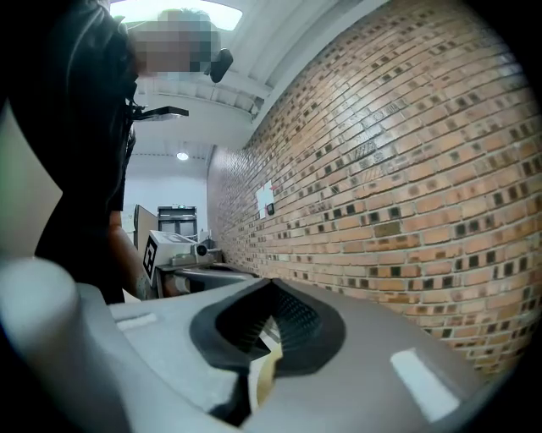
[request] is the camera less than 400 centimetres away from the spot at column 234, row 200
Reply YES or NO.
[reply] YES
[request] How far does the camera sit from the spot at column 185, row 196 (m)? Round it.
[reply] The camera is 4.97 metres from the spot at column 185, row 196.
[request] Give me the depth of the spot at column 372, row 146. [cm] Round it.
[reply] The depth is 46 centimetres.
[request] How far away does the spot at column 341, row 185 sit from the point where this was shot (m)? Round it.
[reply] Somewhere near 0.60 metres.
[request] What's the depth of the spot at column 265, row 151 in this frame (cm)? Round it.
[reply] Its depth is about 120 centimetres.
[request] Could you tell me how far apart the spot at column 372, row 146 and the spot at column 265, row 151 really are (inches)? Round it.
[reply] That's roughly 38 inches.
